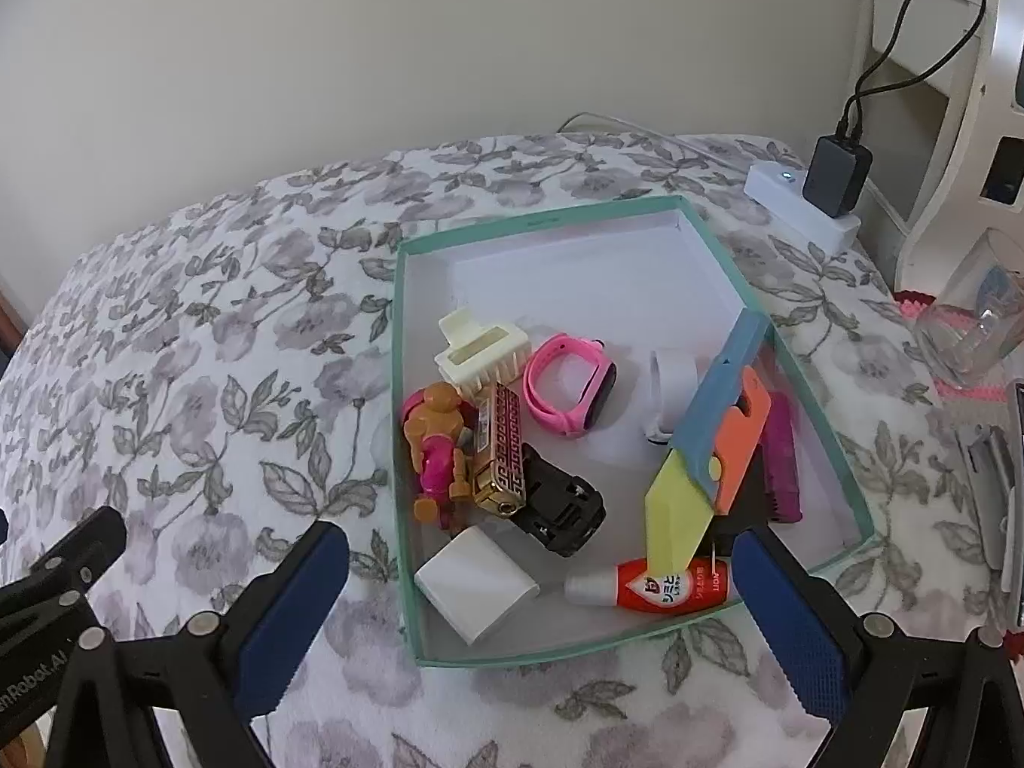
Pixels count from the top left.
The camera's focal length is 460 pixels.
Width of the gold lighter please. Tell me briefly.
Best guess: 0.023 metres.
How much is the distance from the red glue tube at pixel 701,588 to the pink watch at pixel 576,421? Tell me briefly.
Looks like 0.109 metres.
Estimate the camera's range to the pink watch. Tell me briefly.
0.247 metres.
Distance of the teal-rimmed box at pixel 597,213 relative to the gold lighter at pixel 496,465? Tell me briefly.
Roughly 0.234 metres.
